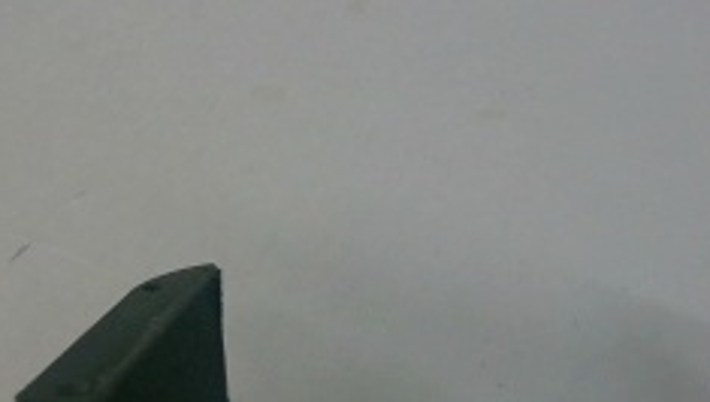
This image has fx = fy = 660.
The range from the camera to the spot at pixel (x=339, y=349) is 0.13m.
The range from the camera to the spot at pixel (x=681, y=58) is 0.18m.
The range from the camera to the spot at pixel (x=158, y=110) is 0.18m.
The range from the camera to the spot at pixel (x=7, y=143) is 0.18m.
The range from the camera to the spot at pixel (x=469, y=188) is 0.15m.
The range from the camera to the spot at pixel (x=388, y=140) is 0.17m.
